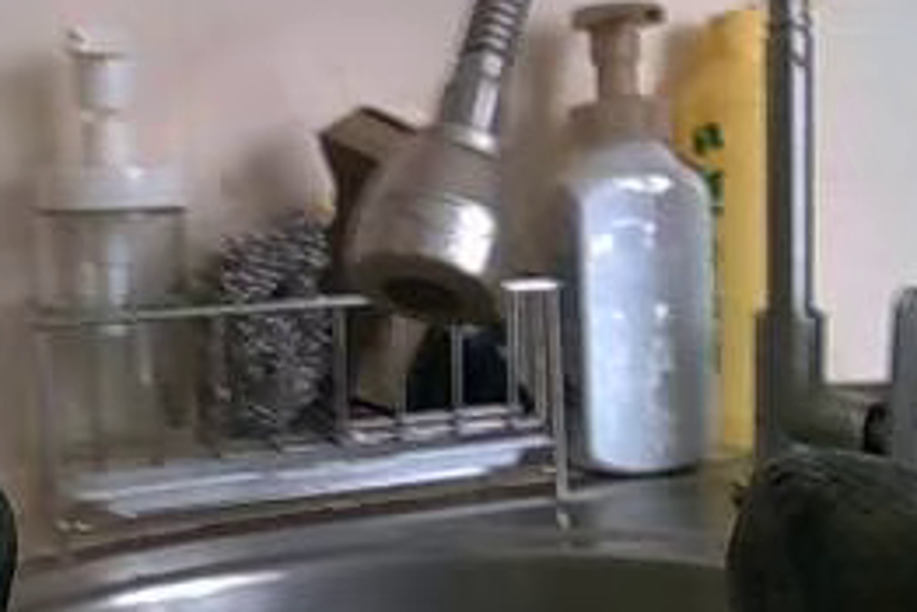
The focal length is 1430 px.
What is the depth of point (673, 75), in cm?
60.5
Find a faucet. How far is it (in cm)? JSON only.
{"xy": [428, 225], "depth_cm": 33.3}
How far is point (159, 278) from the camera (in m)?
0.525
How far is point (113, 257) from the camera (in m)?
0.515
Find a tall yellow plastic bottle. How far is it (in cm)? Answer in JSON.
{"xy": [722, 68], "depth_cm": 58.3}
